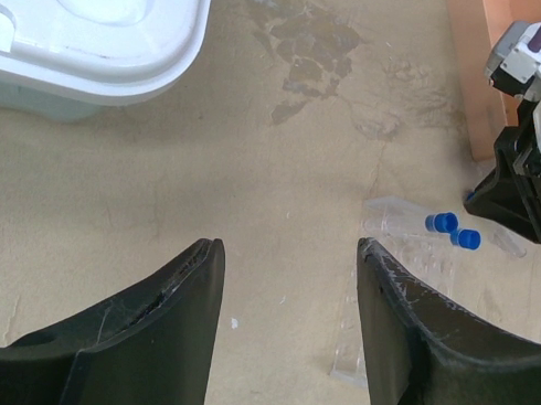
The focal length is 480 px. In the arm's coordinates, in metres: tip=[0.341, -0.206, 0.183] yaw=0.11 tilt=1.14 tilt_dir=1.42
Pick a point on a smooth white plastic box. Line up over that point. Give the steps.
Smooth white plastic box: at (25, 4)
Where the gripper would land: (164, 267)
Error right in the picture ≈ -0.080 m
Error up in the picture ≈ 0.066 m
Picture right, in the arm's axes = (cos(yaw), sin(yaw)) = (cos(0.11), sin(0.11)) = (0.994, 0.110)
Picture up, in the arm's axes = (-sin(yaw), cos(yaw)) = (-0.110, 0.994)
Move = error right · picture right + error up · picture up = -0.080 · (0.994, 0.110) + 0.066 · (-0.110, 0.994) = (-0.087, 0.057) m
Goal = tip + move = (0.341, -0.206) + (-0.087, 0.057) = (0.254, -0.149) m
Distance to move = √((-0.087)² + 0.057²) = 0.104 m
Lined up before the move (within 0.02 m)? 0.104 ≥ 0.02, so no
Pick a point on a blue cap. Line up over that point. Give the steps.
Blue cap: at (464, 236)
Where the gripper would land: (164, 267)
Error right in the picture ≈ 0.168 m
Error up in the picture ≈ 0.021 m
Picture right, in the arm's axes = (cos(yaw), sin(yaw)) = (cos(0.11), sin(0.11)) = (0.994, 0.110)
Picture up, in the arm's axes = (-sin(yaw), cos(yaw)) = (-0.110, 0.994)
Move = error right · picture right + error up · picture up = 0.168 · (0.994, 0.110) + 0.021 · (-0.110, 0.994) = (0.165, 0.039) m
Goal = tip + move = (0.341, -0.206) + (0.165, 0.039) = (0.506, -0.167) m
Distance to move = √(0.165² + 0.039²) = 0.170 m
Lined up before the move (within 0.02 m)? 0.170 ≥ 0.02, so no
